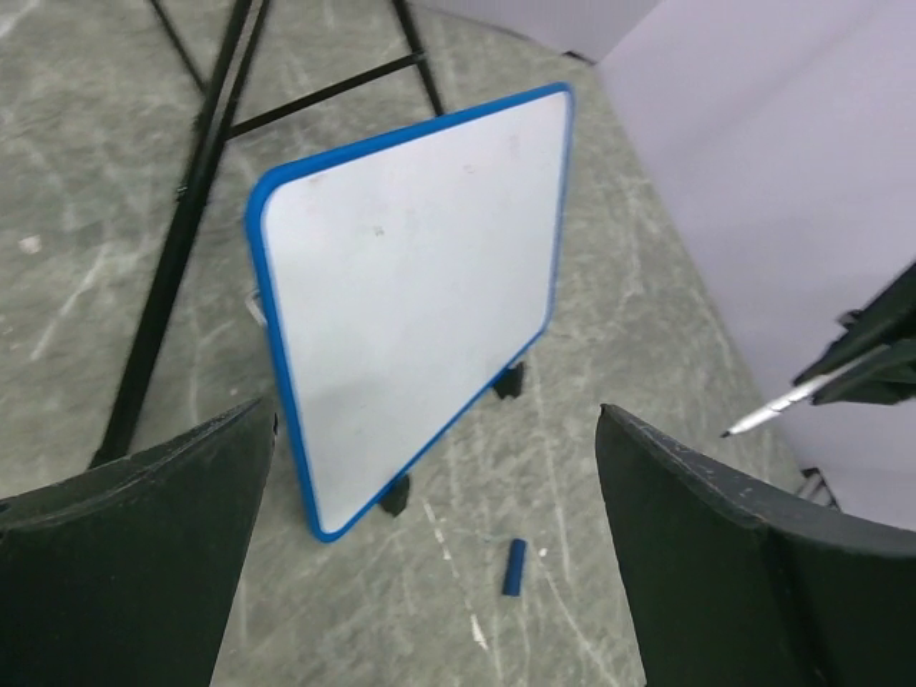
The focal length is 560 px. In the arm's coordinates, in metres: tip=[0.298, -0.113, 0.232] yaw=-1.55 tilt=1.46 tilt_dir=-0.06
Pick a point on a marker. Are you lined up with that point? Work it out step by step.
Marker: pixel (803, 392)
Going straight down, the gripper lands at: (214, 549)
Gap right in the image ≈ 0.303 m
Gap up in the image ≈ 0.106 m
Image right, in the arm's axes = (cos(yaw), sin(yaw)) = (cos(-1.55), sin(-1.55)) = (0.021, -1.000)
Image up, in the arm's axes = (-sin(yaw), cos(yaw)) = (1.000, 0.021)
Move = gap right × image right + gap up × image up = 0.303 × (0.021, -1.000) + 0.106 × (1.000, 0.021) = (0.112, -0.301) m
Goal = tip + move = (0.298, -0.113) + (0.112, -0.301) = (0.410, -0.414) m
Distance to move = √(0.112² + (-0.301)²) = 0.321 m
Lined up (within 0.02 m)? 0.321 ≥ 0.02, so no
